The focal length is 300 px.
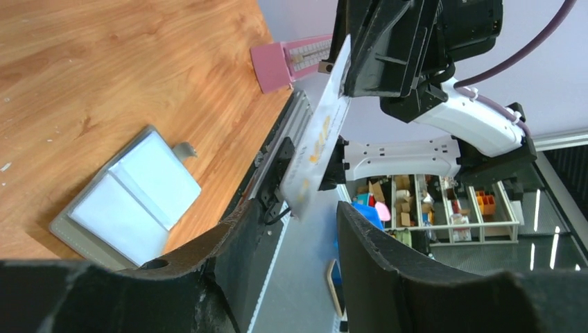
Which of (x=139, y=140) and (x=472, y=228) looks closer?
(x=139, y=140)

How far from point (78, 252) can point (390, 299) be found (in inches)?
11.14

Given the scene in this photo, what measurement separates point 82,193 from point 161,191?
3.32 inches

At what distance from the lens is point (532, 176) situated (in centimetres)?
443.0

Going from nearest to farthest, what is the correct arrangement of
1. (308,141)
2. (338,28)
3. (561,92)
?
(308,141) < (338,28) < (561,92)

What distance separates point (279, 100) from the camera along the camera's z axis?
68.8cm

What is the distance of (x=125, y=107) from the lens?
1.077 ft

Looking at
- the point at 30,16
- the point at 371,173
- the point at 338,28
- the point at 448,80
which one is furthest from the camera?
the point at 371,173

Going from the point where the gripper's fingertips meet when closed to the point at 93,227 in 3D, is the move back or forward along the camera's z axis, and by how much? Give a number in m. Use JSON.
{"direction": "forward", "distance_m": 0.109}

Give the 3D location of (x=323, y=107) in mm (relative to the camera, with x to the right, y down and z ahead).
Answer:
(12, -30, 147)

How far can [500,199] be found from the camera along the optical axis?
172.22 inches

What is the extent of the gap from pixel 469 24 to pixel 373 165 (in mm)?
298

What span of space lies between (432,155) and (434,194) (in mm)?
4515

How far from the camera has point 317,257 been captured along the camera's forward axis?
743 millimetres

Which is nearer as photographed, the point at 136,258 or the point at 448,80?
the point at 136,258

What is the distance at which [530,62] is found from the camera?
66.1cm

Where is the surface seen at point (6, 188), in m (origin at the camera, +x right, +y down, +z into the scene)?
(-0.225, 0.014, 0.227)

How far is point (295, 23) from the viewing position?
2.360ft

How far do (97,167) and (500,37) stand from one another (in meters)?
0.775

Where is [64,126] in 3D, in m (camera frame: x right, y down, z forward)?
(-0.214, -0.039, 0.269)

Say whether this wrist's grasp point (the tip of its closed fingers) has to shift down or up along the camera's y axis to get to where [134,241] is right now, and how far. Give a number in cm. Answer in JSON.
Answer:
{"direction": "down", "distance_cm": 5.3}

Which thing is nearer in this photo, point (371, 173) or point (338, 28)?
point (338, 28)

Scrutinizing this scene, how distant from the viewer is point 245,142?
53.3 cm

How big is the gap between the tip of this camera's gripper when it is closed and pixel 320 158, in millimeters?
26

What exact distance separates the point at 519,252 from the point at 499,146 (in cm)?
461.0

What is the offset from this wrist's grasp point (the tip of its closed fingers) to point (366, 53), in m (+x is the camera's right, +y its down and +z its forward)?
(0.039, -0.082, 0.019)

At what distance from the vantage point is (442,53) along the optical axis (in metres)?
0.296
